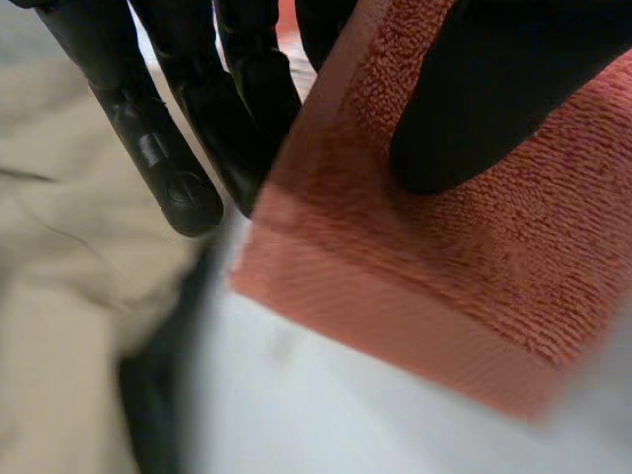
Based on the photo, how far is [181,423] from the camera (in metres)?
0.244

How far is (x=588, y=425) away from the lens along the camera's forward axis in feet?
0.452

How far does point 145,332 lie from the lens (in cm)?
23.9

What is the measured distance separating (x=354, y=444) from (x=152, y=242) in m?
0.146

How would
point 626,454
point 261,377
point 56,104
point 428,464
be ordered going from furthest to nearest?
point 56,104
point 261,377
point 428,464
point 626,454

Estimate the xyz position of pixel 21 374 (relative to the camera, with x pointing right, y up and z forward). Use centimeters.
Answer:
(-15.8, -7.4, 23.7)

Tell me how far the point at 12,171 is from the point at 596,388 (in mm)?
286

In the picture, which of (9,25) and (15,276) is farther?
(9,25)

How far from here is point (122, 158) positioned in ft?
0.801

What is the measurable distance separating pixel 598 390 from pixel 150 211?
21.5 cm

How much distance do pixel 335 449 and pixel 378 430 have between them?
0.072ft

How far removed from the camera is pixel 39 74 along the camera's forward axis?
0.295m

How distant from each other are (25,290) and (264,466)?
15.8 cm

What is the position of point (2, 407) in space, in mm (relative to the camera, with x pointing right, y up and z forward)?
(-167, -91, 236)

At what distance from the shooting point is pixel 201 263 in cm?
26.7

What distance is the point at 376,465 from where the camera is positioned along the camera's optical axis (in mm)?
173

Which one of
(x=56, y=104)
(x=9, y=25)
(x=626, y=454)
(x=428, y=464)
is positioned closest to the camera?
(x=626, y=454)

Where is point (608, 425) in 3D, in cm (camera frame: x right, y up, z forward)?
(8.7, -5.6, 13.5)

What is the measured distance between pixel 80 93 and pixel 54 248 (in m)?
0.129

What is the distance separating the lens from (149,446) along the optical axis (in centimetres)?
23.6

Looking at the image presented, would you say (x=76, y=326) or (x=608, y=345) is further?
(x=76, y=326)

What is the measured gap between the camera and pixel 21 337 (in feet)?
0.784

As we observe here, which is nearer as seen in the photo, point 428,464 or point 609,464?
point 609,464
